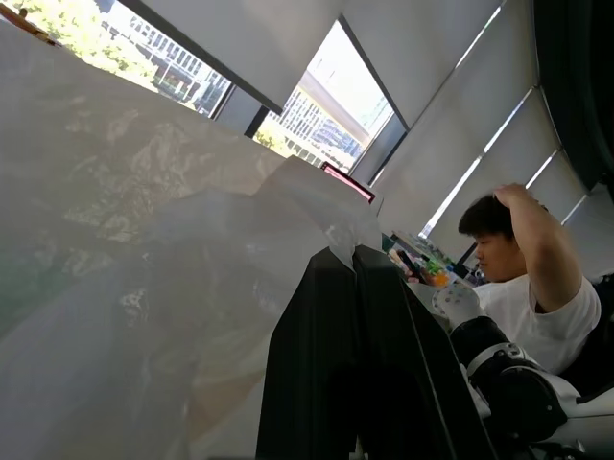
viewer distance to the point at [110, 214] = 0.139 meters
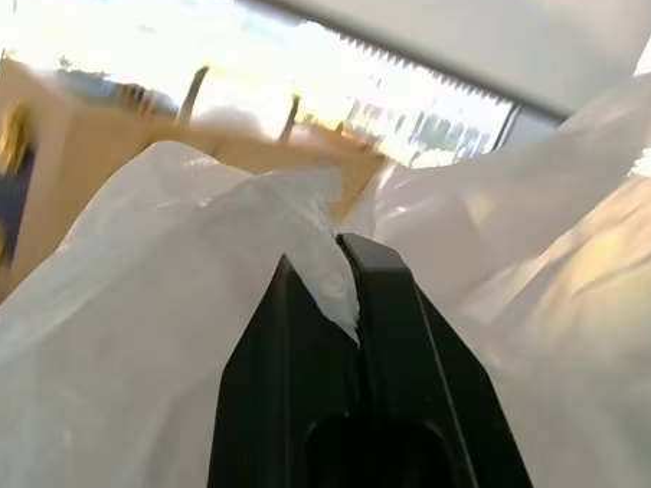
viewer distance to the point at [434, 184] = 0.134 meters
